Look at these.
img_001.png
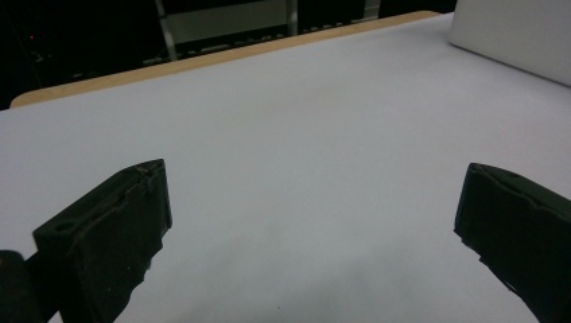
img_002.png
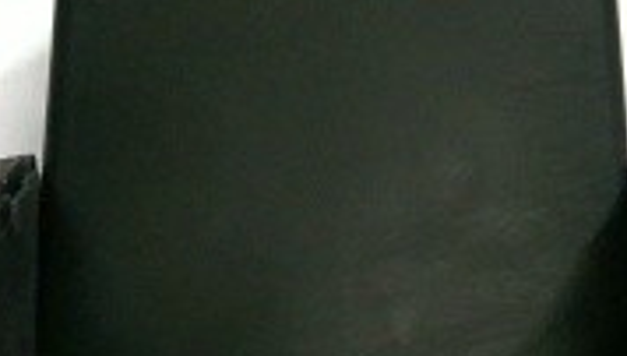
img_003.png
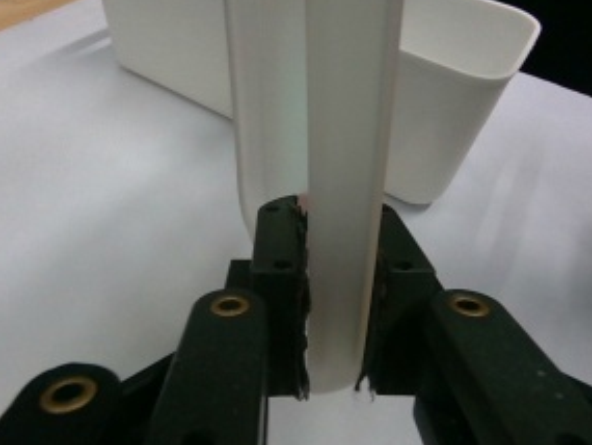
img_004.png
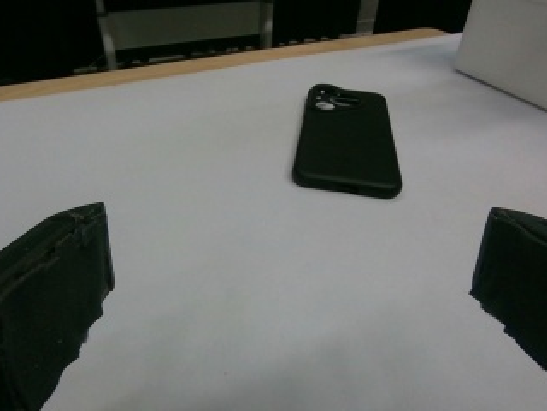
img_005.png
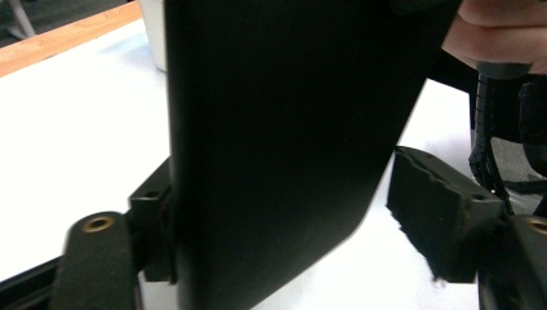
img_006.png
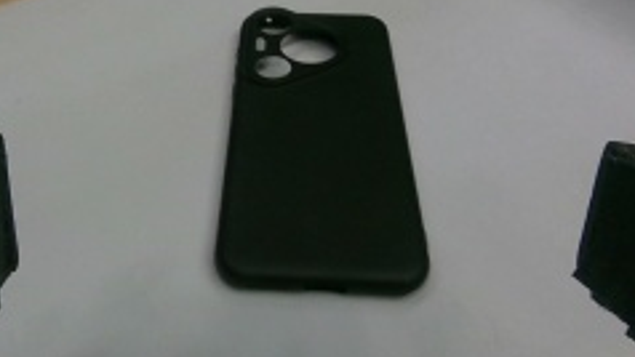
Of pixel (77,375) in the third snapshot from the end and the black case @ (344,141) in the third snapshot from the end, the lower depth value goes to pixel (77,375) in the third snapshot from the end.
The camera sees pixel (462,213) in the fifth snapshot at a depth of 7.0 centimeters.
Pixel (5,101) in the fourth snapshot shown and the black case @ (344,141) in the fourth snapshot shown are 31.4 centimeters apart.
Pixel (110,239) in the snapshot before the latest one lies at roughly 6.1 centimeters from the camera.
